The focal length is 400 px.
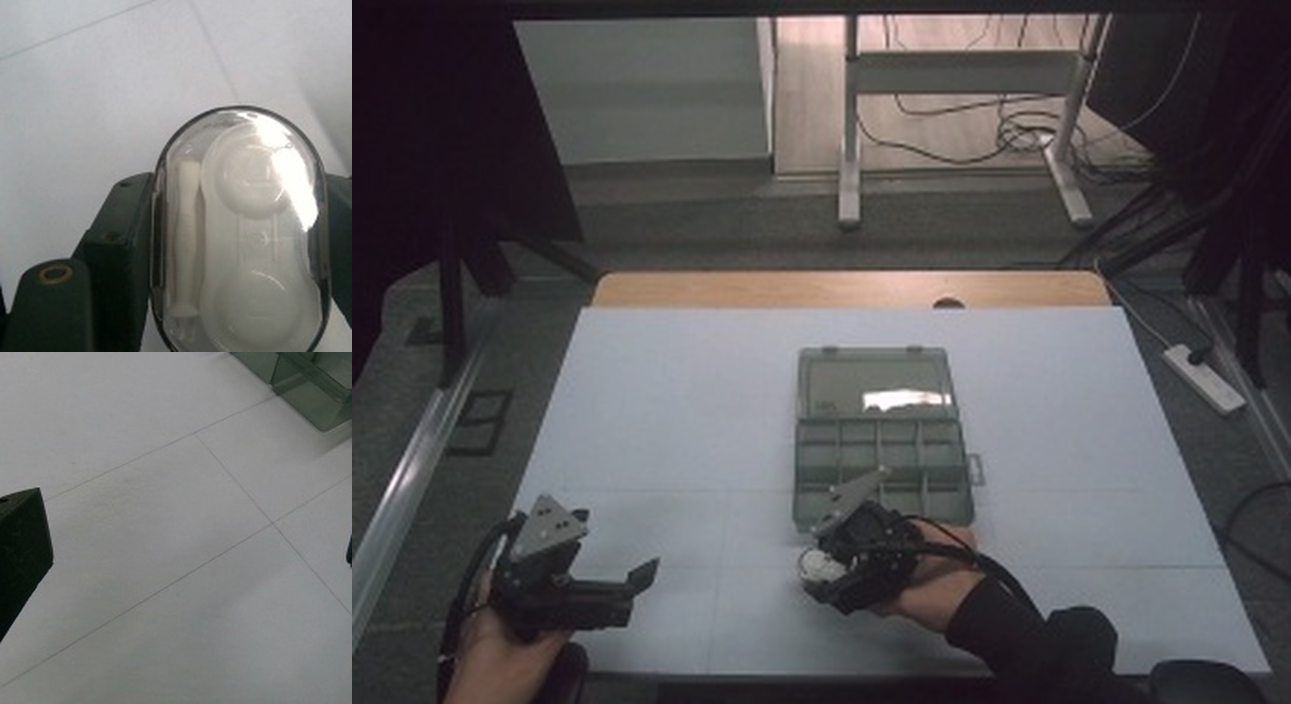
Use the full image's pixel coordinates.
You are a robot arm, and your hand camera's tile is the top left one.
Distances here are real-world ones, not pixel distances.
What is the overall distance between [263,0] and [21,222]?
0.442 feet

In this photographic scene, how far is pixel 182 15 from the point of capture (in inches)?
6.89

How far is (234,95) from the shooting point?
160 mm

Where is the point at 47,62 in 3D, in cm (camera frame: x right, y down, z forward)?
(-5.5, -4.9, 17.7)

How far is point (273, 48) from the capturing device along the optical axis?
0.538 feet

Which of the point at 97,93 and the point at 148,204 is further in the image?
the point at 97,93

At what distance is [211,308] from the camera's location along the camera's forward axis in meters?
0.077

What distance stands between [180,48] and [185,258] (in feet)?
0.376

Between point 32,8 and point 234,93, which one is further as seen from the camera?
point 32,8

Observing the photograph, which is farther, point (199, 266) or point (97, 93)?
point (97, 93)

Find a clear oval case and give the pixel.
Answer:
[240, 243]

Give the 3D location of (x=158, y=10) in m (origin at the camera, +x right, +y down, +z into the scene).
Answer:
(-0.007, -0.072, 0.178)

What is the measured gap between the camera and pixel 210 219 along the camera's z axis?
8.0 centimetres

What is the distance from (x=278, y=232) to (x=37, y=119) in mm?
123

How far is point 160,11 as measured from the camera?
177 mm

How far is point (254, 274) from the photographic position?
77mm

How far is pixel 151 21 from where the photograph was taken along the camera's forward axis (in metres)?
0.176
